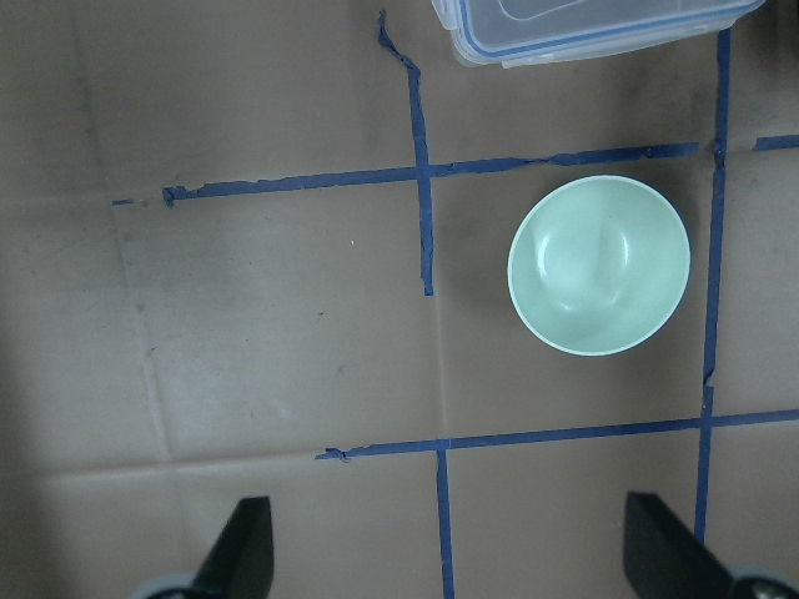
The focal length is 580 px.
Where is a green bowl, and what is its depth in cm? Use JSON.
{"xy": [601, 252], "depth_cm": 47.3}
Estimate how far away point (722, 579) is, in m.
0.111
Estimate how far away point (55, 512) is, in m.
0.525
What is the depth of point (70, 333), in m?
0.484
